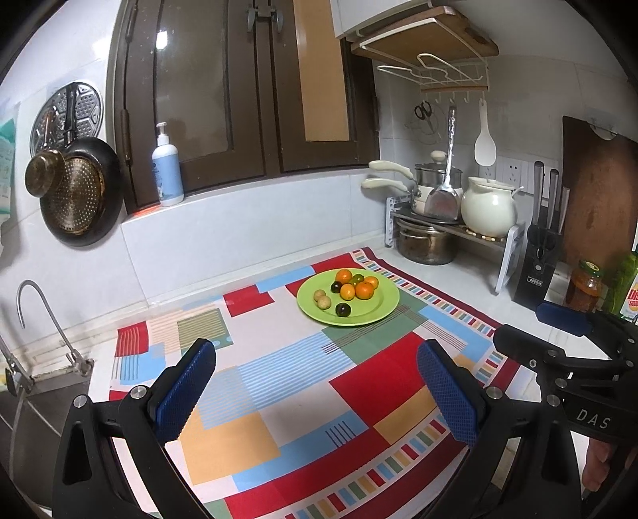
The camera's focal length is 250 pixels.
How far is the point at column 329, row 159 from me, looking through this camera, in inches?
Approx. 26.1 in
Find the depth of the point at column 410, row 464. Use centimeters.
Approx. 20.7 cm
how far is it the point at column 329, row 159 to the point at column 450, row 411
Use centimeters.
Approx. 70.4 cm
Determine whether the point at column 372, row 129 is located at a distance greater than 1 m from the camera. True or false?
False
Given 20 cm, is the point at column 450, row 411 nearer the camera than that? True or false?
True
